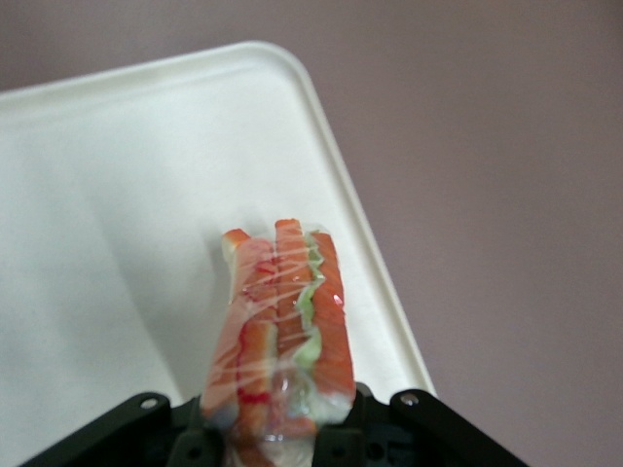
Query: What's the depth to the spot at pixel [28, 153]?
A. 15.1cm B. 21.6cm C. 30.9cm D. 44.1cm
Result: B
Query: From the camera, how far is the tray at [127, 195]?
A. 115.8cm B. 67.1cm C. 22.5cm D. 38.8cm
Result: C
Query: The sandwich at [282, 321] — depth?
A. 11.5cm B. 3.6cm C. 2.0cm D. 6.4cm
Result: A
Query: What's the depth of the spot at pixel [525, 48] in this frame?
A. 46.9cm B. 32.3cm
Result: B
